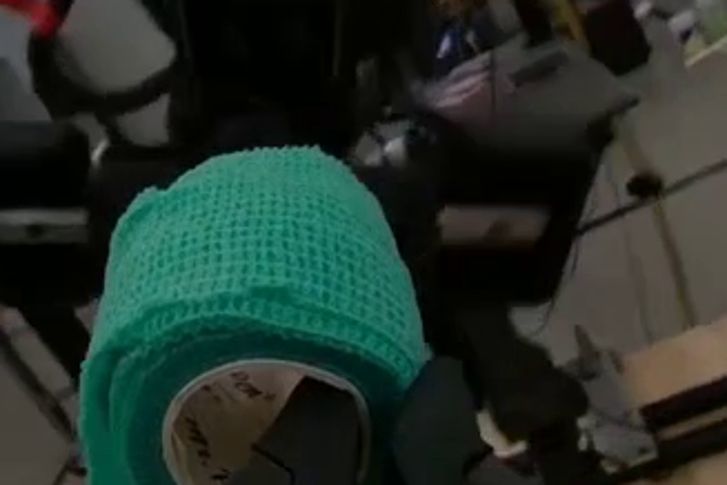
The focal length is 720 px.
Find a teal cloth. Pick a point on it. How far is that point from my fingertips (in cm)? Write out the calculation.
Where the fingertips would meet: at (359, 389), depth ≈ 10.9 cm
Teal cloth: at (256, 274), depth ≈ 9.9 cm
Forward = object depth - fingertip depth = 9.9 - 10.9 = -1.0 cm
Right of the fingertips ≈ -1.5 cm
Down from the fingertips ≈ -1.7 cm
Total distance = sqrt(forward^2 + right^2 + down^2) = sqrt((-1.0)^2 + (-1.5)^2 + (-1.7)^2) = 2.5 cm
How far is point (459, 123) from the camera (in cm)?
22.1
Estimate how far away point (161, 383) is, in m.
0.101
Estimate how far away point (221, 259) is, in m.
0.102
